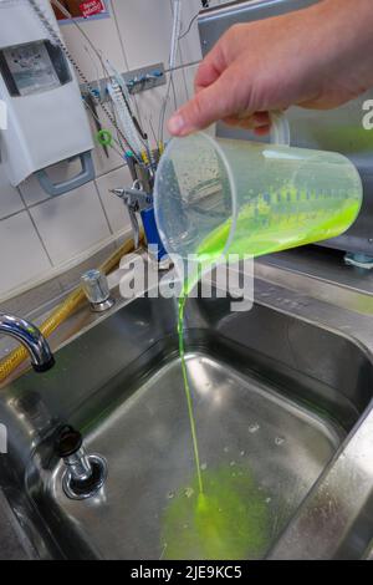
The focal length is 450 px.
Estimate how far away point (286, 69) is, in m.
0.353
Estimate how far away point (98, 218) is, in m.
0.653
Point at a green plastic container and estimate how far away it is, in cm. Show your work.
Position in the image: (250, 196)
Edges: (156, 198), (362, 193)
Size in the image = √((362 - 156)² + (198 - 193)²) = 206 px
Real size ≈ 18.3 cm
Distance from the camera = focal length × real size / size in the image = 450 × 18.3 / 206 = 40.0 cm
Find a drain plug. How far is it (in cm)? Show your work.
Position in the image: (78, 466)
Edges: (65, 426), (91, 497)
Size in the image = √((91 - 65)² + (497 - 426)²) = 76 px
Real size ≈ 8.7 cm
Distance from the camera = focal length × real size / size in the image = 450 × 8.7 / 76 = 51.5 cm
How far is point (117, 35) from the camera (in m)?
0.600
